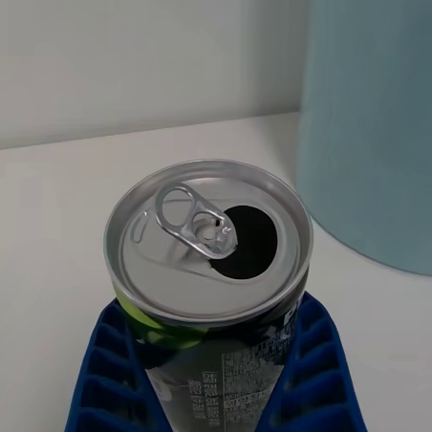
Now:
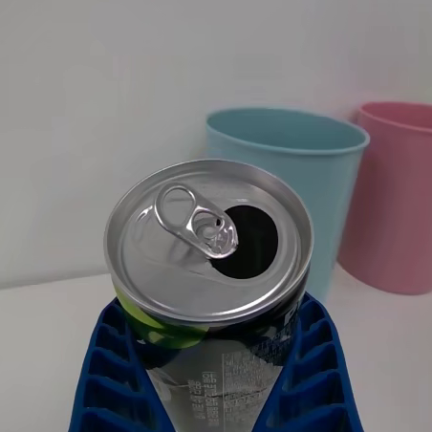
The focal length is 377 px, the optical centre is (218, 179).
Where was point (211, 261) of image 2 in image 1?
moved
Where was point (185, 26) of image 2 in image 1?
out of view
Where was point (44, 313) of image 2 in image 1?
[42, 189]
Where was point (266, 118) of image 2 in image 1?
out of view
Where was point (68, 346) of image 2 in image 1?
[67, 246]
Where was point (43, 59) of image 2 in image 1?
out of view
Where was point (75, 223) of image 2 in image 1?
[76, 41]
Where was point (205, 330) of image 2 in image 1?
moved
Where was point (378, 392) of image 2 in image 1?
out of view
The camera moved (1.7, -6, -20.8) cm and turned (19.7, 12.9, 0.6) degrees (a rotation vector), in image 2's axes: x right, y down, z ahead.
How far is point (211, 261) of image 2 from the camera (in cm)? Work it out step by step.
In image 1: it moved, so can't triangulate
Depth ≈ 10.3 cm
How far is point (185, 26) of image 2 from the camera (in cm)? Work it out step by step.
In image 1: out of view, so can't triangulate
Depth ≈ 41.5 cm
